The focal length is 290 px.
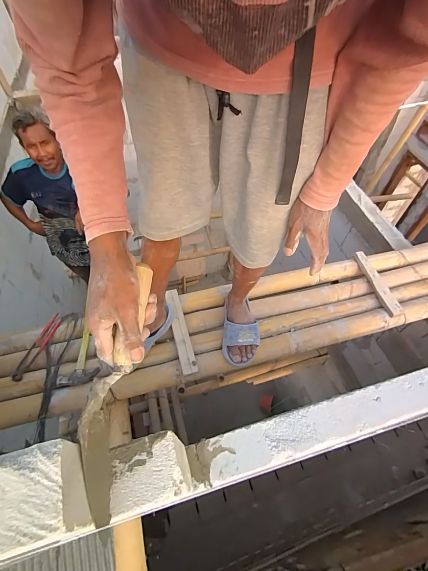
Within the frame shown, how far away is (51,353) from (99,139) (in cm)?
77.5

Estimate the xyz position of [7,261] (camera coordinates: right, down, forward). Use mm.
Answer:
(-1206, -139, 1667)

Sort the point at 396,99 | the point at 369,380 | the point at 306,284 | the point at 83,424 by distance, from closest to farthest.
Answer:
the point at 83,424 < the point at 396,99 < the point at 306,284 < the point at 369,380

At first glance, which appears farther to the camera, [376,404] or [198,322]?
[198,322]

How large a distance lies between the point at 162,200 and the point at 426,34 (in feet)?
1.354

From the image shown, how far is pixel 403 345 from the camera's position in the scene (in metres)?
1.414

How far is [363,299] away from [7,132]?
233.2 centimetres

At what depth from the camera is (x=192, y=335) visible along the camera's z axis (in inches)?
37.54

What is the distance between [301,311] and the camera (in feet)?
3.293

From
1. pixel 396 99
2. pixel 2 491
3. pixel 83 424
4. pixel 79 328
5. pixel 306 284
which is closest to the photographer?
pixel 2 491

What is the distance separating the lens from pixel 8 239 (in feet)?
5.685

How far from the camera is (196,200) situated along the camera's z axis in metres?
0.561

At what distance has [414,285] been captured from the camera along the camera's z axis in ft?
3.516

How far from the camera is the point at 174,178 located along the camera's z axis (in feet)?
1.702

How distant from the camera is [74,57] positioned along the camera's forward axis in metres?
0.265

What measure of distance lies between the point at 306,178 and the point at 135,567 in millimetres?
925

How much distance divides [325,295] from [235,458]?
68.6 cm

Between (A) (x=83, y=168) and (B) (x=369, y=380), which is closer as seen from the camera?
(A) (x=83, y=168)

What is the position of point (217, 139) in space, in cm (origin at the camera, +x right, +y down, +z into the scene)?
(0.7, -26.4, 51.8)

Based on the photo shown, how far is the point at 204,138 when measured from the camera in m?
0.470

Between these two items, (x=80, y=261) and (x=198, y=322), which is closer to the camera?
(x=198, y=322)

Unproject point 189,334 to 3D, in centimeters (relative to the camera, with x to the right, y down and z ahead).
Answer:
(-8.1, 15.9, 93.0)

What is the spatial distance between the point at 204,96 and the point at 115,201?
228 mm
